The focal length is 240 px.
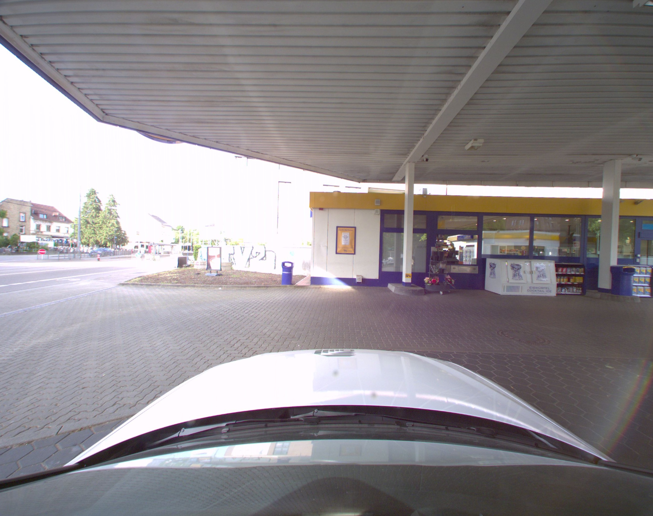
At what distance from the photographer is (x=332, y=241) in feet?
30.7

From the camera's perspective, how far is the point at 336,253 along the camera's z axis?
369 inches

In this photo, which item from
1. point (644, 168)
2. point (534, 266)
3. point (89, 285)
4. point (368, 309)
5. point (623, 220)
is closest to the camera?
point (368, 309)

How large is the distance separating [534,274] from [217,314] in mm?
9897

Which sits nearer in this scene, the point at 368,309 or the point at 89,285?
the point at 368,309

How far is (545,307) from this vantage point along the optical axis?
6690mm

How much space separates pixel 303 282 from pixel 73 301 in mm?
7518

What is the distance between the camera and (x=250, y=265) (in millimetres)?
17374

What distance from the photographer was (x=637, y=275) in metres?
8.61

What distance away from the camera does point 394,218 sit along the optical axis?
941cm

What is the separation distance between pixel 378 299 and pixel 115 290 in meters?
10.6

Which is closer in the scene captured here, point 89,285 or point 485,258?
point 485,258

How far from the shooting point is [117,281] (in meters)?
13.2

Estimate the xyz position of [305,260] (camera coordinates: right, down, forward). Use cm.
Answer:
(-149, 25, 1429)

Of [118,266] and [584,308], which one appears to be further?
[118,266]

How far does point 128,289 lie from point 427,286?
1182cm

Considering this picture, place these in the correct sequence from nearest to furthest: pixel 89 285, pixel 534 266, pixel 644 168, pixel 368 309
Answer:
pixel 368 309, pixel 534 266, pixel 644 168, pixel 89 285

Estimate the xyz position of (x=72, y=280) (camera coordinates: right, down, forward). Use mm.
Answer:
(-14250, 1275, 13443)

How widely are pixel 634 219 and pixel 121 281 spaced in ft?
73.7

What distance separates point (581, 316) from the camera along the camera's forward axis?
5877mm

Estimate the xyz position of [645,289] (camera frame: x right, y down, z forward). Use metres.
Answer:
(10.99, 1.15, 8.53)

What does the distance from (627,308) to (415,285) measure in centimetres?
560

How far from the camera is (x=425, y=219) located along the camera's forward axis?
933 cm
